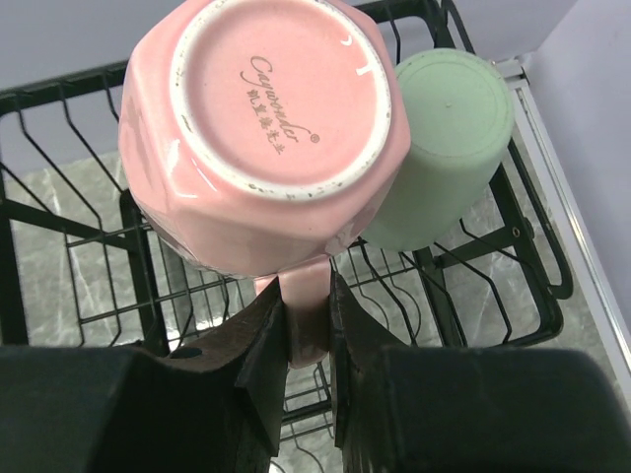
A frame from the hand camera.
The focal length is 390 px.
* **nearest to cam (the point at (469, 69)|the point at (193, 285)):** the point at (469, 69)
* **distance from camera to the point at (595, 161):** 0.45 m
* **Euclidean distance the point at (396, 333) to the point at (469, 69):** 0.33 m
* **depth order the point at (67, 396) vs the point at (496, 304) - farther:** the point at (496, 304)
* **Euclidean distance the point at (595, 161) to the point at (193, 285):** 0.49 m
* **deeper object, the point at (284, 174) vs the point at (396, 333):** the point at (396, 333)
